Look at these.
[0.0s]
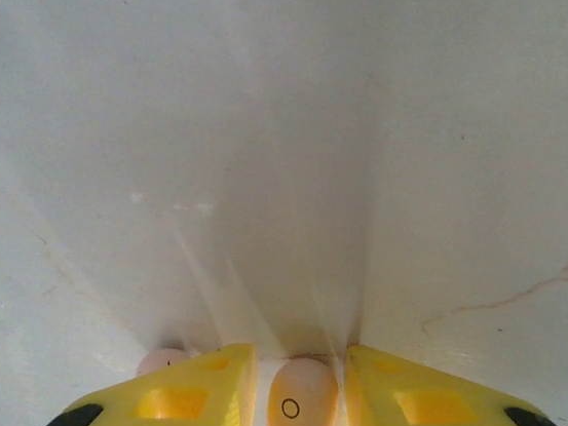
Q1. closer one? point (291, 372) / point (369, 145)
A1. Going with point (369, 145).

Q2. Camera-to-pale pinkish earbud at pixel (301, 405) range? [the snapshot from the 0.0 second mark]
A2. Around 8.4 centimetres.

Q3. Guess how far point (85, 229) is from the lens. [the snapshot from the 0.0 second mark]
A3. Maybe 8.7 centimetres.

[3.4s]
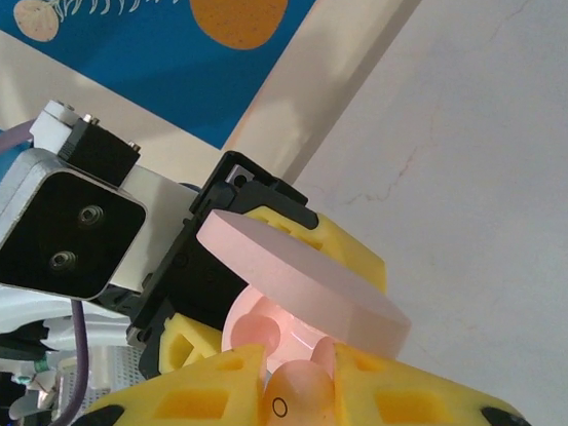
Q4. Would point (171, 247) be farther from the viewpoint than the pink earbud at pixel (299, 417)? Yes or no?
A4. yes

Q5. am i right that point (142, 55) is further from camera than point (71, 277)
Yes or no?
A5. yes

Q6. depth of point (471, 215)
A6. It's roughly 44.4 centimetres from the lens.

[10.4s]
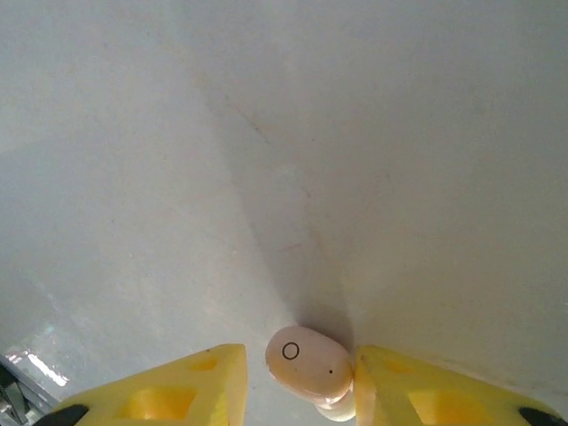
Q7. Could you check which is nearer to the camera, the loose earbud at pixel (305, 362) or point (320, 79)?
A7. Point (320, 79) is nearer.

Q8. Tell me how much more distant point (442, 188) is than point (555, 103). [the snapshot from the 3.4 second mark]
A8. Roughly 6.8 centimetres.

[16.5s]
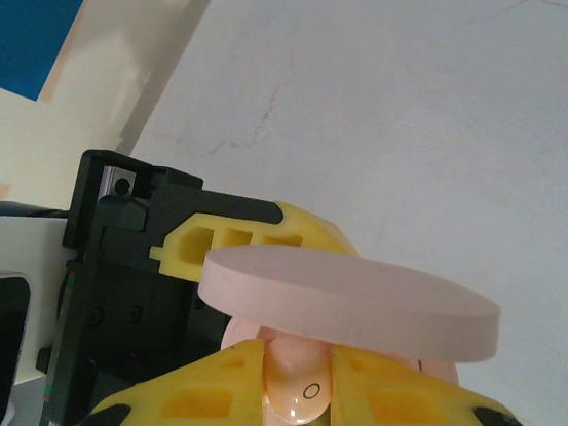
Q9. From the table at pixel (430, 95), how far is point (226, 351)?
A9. Estimated: 38.9 centimetres.

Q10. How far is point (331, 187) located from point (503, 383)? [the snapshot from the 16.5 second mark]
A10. About 24.7 centimetres.

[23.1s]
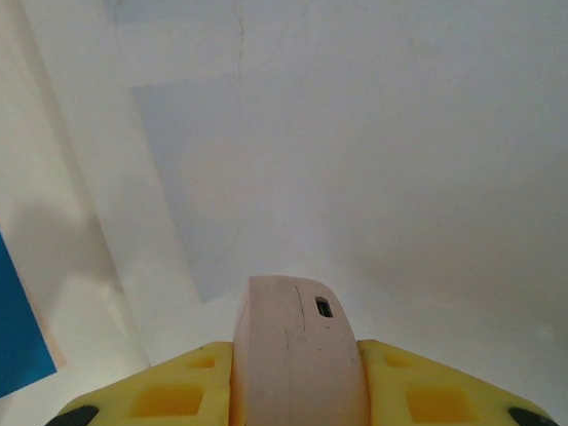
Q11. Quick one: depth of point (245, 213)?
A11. The depth is 18.5 centimetres.

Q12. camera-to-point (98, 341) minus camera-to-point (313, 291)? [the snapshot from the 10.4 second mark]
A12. That's about 9.1 centimetres.

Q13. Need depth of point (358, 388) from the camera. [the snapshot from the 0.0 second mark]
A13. Around 7.3 centimetres.

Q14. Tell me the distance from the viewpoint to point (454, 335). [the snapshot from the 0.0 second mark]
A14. Approximately 8.1 centimetres.

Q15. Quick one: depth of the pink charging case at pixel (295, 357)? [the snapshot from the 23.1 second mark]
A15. Looks like 7.5 centimetres.

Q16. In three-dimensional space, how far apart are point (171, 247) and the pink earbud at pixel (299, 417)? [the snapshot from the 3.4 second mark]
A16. The distance is about 10.7 centimetres.

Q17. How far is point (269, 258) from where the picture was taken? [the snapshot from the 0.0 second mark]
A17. Close to 8.0 centimetres.

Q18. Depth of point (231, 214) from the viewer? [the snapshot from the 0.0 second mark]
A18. It's about 7.7 centimetres away.

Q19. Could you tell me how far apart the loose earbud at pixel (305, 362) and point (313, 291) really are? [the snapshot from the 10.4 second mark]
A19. It comes to 1.7 centimetres.

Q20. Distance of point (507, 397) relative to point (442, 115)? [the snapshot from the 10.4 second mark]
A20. Best guess: 4.7 centimetres.

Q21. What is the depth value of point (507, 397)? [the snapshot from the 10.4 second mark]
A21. Roughly 6.5 centimetres from the viewpoint.

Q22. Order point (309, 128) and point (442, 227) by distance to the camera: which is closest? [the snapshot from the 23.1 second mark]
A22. Point (442, 227) is in front.

